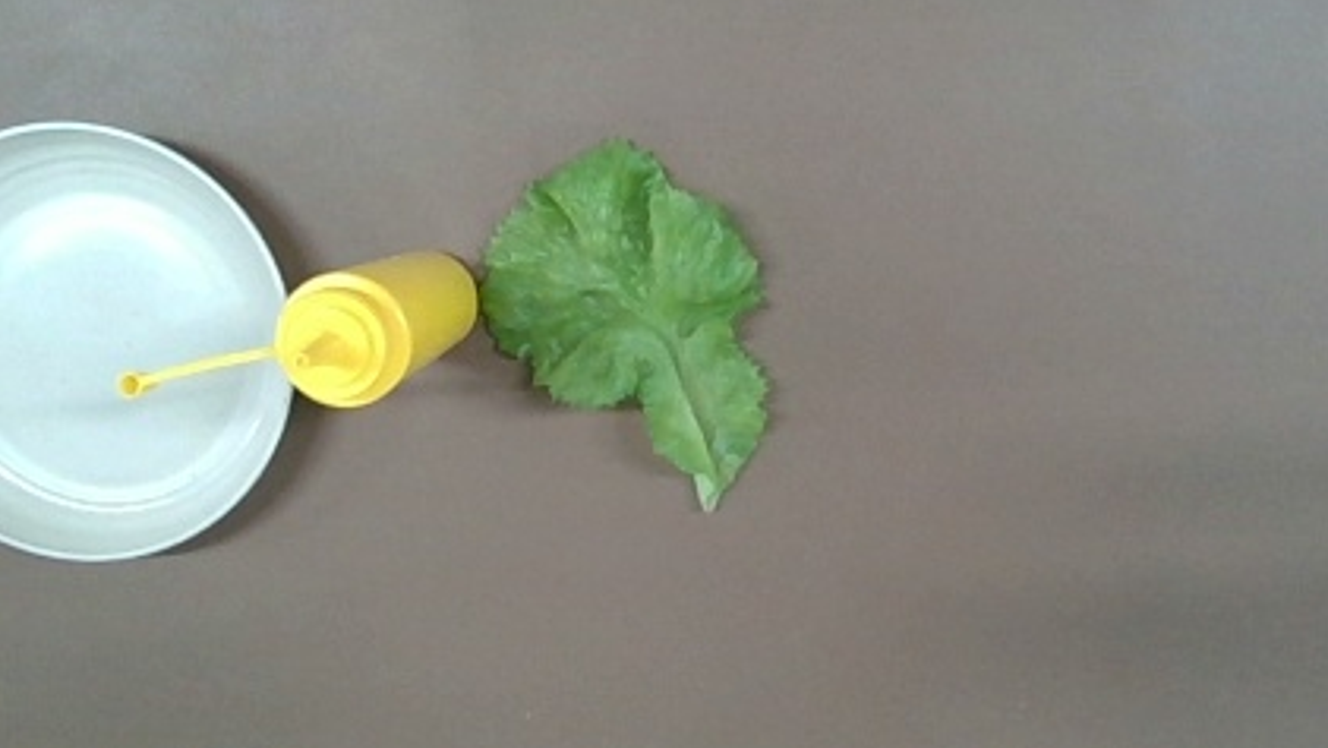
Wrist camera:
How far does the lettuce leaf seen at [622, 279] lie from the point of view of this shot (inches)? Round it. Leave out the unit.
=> 22
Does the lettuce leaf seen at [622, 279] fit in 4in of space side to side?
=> No.
